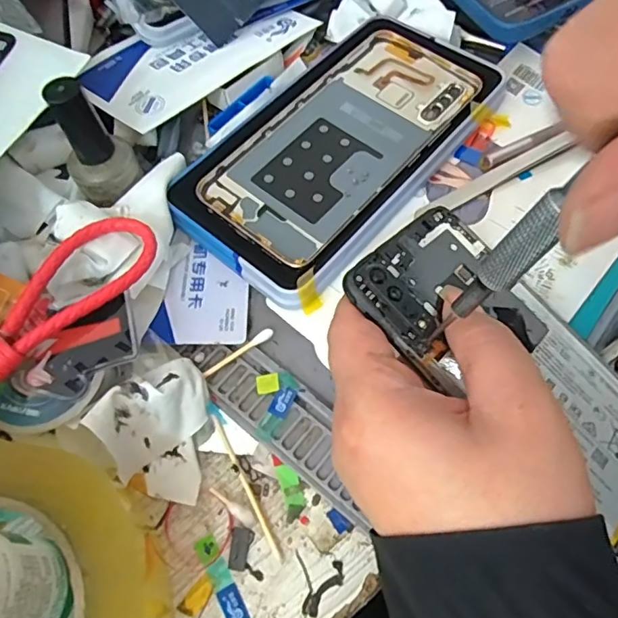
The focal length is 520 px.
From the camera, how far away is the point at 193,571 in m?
0.216

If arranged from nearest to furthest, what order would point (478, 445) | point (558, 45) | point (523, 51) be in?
point (558, 45) < point (478, 445) < point (523, 51)

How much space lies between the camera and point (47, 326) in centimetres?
20.8

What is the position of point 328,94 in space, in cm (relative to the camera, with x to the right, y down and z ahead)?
(1.1, -12.4, 30.1)

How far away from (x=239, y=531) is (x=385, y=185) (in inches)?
7.03

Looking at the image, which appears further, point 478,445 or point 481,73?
point 481,73

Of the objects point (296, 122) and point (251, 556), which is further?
point (296, 122)

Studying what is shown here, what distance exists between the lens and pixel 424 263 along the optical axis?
0.220 metres

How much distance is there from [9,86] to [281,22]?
0.538 ft

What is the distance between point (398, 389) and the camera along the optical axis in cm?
17.3

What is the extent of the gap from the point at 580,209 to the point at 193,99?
23.7 cm

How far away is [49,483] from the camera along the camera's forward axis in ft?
0.606

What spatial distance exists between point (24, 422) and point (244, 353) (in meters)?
0.095

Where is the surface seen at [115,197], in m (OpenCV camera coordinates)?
(-0.098, -0.056, 0.264)

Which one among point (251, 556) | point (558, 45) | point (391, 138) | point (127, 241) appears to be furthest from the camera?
point (391, 138)

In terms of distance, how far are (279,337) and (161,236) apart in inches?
3.00

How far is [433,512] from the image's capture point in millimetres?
153

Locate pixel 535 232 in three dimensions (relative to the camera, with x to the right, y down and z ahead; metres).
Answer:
(0.066, -0.022, 0.153)

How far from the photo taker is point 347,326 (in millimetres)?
199

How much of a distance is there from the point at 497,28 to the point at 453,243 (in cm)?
15.2

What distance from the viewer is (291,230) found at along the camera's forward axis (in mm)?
263

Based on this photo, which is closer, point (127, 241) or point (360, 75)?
point (127, 241)

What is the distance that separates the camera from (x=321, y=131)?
29.2cm
